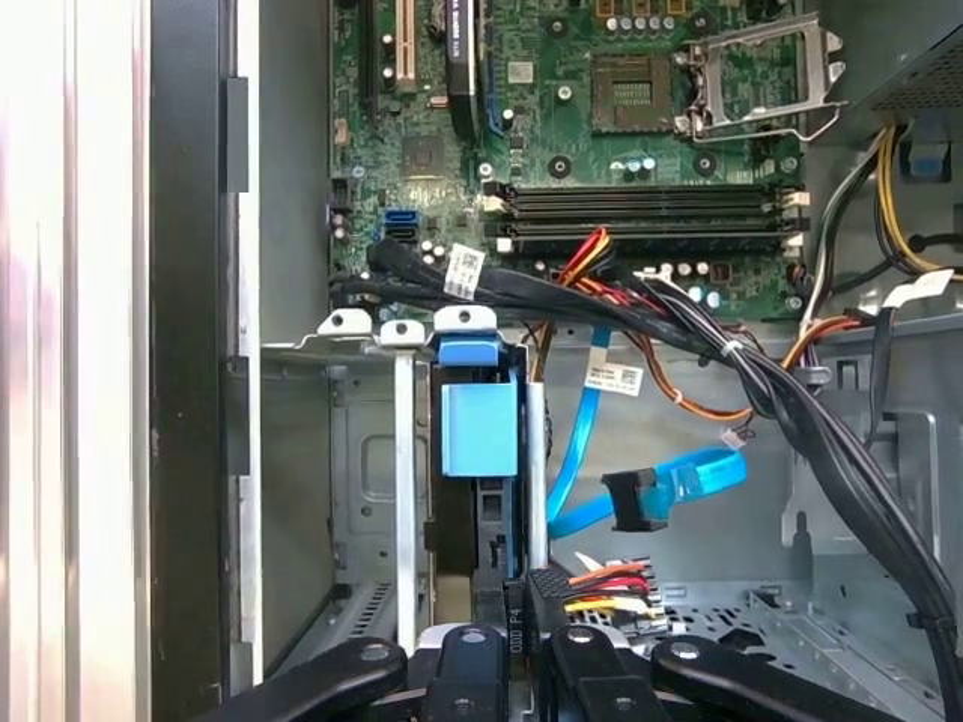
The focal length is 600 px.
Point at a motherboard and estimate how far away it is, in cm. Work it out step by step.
Position in the image: (503, 128)
Edges: (333, 160), (801, 160)
Apparent span = 801 - 333 = 468 px
Physical span ≈ 24.3 cm
Depth = focal length × physical span / apparent span = 600 × 24.3 / 468 = 31.2 cm
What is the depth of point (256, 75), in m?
0.163
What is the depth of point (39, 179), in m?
0.338
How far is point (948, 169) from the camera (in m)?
0.314
